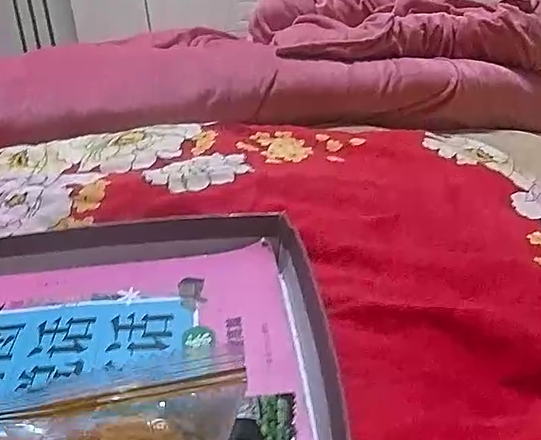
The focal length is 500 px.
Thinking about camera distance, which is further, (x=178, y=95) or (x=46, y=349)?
(x=178, y=95)

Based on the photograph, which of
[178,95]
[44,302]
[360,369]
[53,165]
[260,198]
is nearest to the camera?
[360,369]

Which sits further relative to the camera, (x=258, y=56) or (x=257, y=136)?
(x=258, y=56)

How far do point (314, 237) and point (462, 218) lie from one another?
14.1cm

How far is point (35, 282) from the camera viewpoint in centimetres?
34.1

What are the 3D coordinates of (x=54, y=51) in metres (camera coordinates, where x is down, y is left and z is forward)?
(-0.318, 0.351, 0.792)

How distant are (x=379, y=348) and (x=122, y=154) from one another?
1.310 feet

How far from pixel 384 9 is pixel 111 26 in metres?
1.999

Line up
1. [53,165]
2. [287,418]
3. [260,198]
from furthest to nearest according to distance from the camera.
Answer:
[53,165], [260,198], [287,418]

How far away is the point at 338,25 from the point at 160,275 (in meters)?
0.629

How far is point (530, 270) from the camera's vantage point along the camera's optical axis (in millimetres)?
348

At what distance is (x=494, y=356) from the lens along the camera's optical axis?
0.903 ft

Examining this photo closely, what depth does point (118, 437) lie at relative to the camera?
0.291 feet

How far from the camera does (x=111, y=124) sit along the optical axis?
2.196 ft

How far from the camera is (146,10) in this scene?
248.8cm

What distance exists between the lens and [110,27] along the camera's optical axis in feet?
8.214

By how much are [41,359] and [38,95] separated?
1.788 ft

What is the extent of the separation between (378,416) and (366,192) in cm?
24.4

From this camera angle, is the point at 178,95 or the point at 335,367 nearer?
the point at 335,367

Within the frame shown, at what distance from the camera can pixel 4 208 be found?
0.454 metres

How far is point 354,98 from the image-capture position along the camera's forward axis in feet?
2.425

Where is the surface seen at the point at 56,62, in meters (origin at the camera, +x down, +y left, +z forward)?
(-0.280, 0.331, 0.752)

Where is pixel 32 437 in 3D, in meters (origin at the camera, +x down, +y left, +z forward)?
(0.045, 0.049, 0.088)
